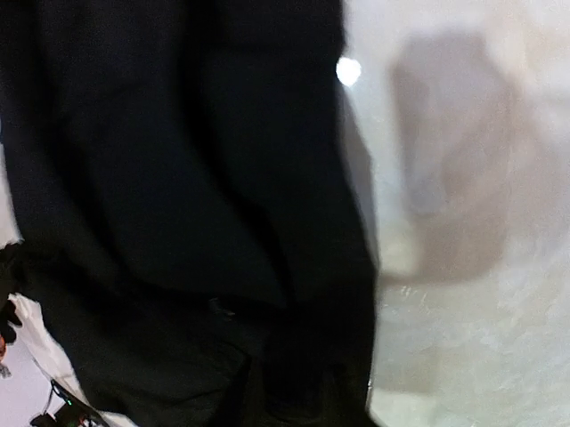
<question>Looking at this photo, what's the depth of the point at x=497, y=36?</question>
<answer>6cm from the camera.</answer>
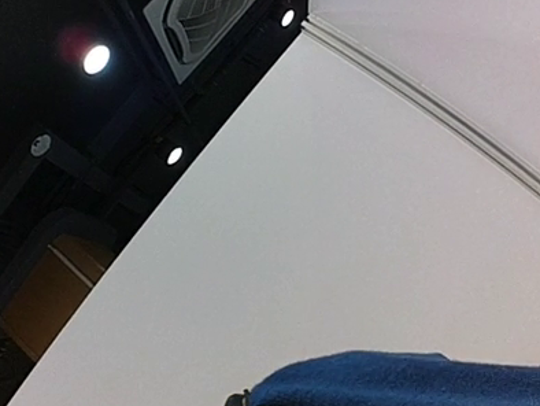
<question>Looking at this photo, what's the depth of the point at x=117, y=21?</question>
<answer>242cm from the camera.</answer>
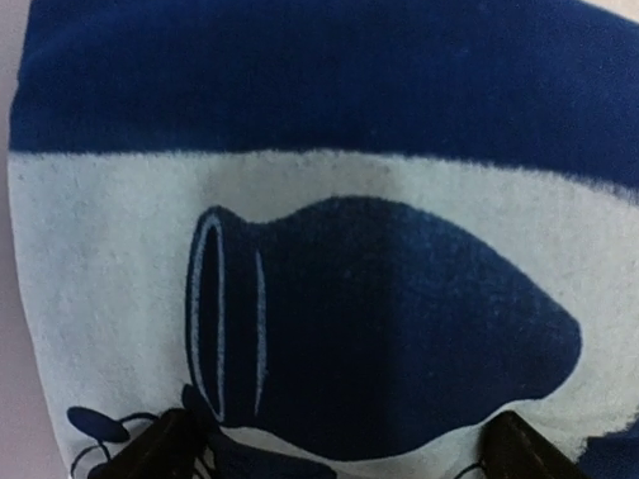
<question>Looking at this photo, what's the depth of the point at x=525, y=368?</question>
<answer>8cm from the camera.</answer>
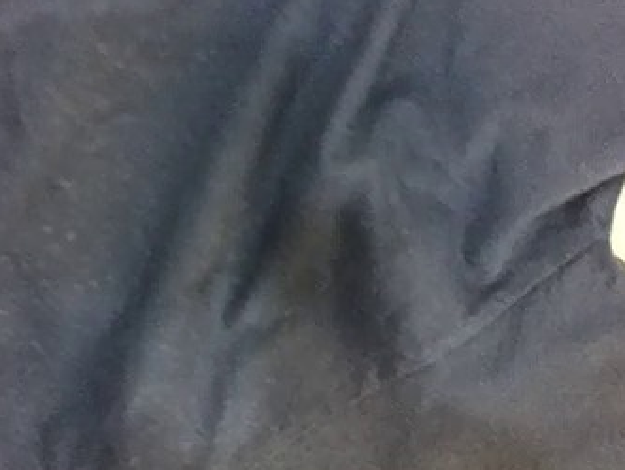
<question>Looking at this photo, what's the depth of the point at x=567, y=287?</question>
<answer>21cm from the camera.</answer>
